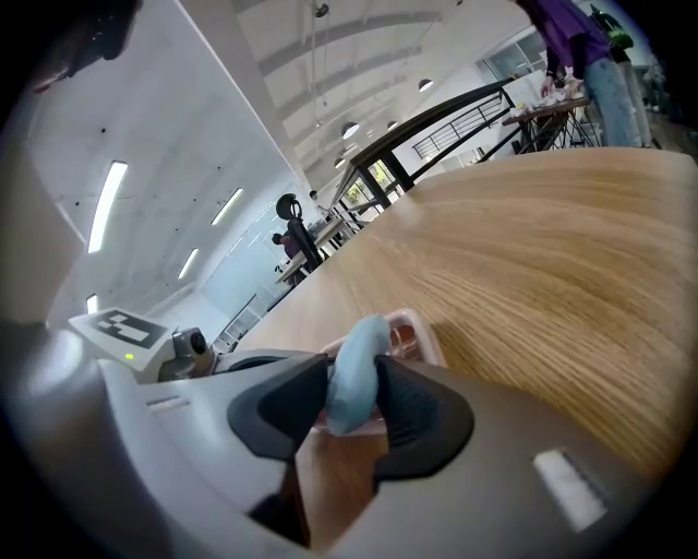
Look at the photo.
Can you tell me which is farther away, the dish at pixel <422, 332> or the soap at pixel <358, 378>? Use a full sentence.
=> Of the dish at pixel <422, 332> and the soap at pixel <358, 378>, the one with the larger depth is the dish.
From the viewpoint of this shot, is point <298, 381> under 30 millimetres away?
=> no
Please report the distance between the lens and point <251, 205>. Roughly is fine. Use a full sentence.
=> In this image, the depth of point <251, 205> is roughly 4234 millimetres.
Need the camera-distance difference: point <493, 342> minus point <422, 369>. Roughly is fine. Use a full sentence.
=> Point <493, 342> sits deeper in the scene than point <422, 369>, by 22 millimetres.
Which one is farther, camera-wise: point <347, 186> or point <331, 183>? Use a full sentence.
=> Out of point <347, 186> and point <331, 183>, the one further from the camera is point <331, 183>.
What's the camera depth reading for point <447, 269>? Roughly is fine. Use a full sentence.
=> The depth at point <447, 269> is 179 millimetres.
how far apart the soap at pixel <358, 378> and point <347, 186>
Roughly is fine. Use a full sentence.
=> The distance separating the soap at pixel <358, 378> and point <347, 186> is roughly 1145 millimetres.
